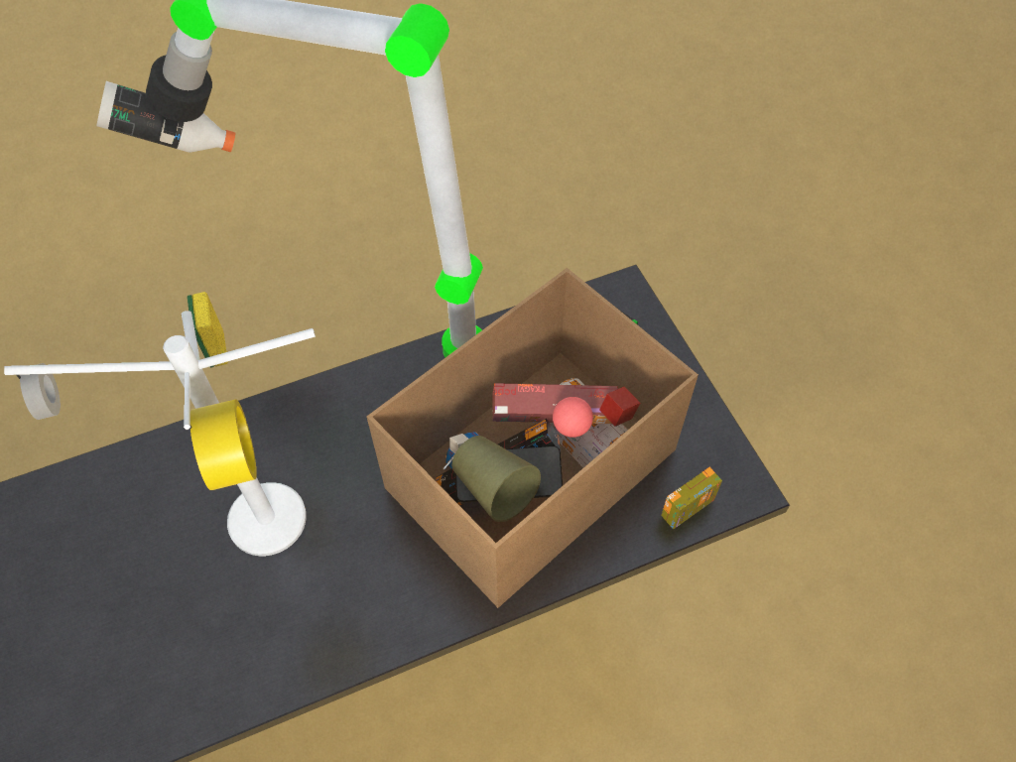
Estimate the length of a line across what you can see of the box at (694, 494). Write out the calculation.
True span ≈ 10.2 cm
Opposite edges: (663, 517), (718, 478)
Span in the image = √((718 − 663)² + (517 − 478)²) = 67 px
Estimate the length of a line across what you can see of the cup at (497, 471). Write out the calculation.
True span ≈ 7.6 cm
Opposite edges: (474, 495), (514, 455)
Span in the image = √((514 − 474)² + (495 − 455)²) = 57 px
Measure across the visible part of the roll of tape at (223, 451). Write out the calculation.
True span ≈ 8.8 cm
Opposite edges: (213, 405), (231, 484)
Span in the image = √((231 − 213)² + (484 − 405)²) = 81 px
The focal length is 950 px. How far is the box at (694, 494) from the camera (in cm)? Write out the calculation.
Distance from the camera = focal length × true span / span in the image = 950 × 10.2 / 67 = 144.6 cm
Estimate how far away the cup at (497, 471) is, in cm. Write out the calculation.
Distance from the camera = focal length × true span / span in the image = 950 × 7.6 / 57 = 126.7 cm
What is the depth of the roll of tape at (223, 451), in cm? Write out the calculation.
Distance from the camera = focal length × true span / span in the image = 950 × 8.8 / 81 = 103.2 cm
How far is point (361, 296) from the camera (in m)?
2.60
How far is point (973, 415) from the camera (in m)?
2.39
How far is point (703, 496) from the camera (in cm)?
140.6
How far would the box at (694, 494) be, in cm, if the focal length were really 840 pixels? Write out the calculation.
Distance from the camera = focal length × true span / span in the image = 840 × 10.2 / 67 = 127.9 cm
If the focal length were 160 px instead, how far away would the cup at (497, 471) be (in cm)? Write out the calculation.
Distance from the camera = focal length × true span / span in the image = 160 × 7.6 / 57 = 21.3 cm
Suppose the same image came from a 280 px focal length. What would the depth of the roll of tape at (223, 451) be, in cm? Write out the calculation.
Distance from the camera = focal length × true span / span in the image = 280 × 8.8 / 81 = 30.4 cm
